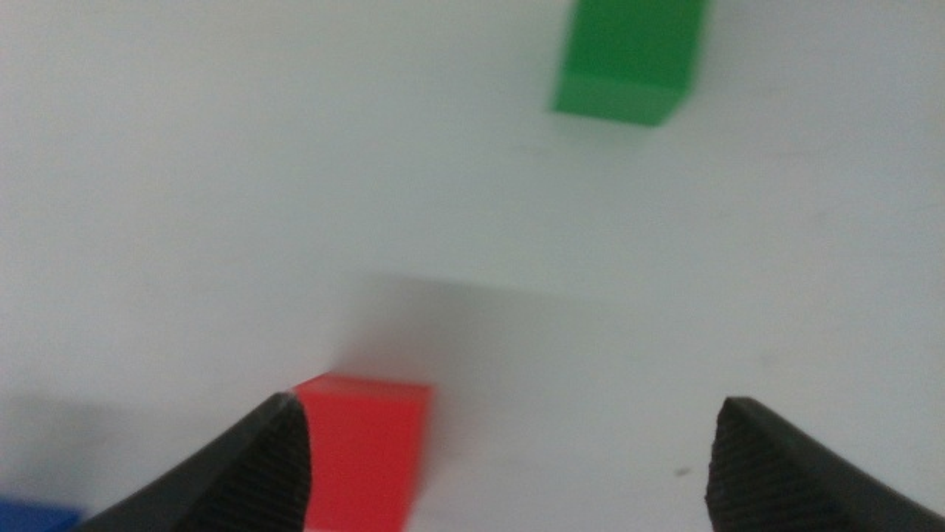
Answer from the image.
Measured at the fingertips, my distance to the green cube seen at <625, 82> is 17 cm.
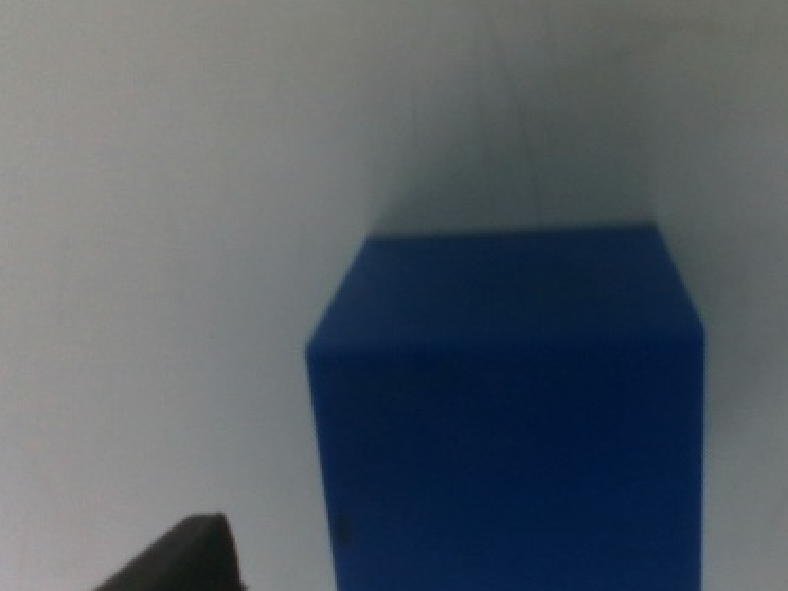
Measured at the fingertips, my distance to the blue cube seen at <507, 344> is 3 cm.
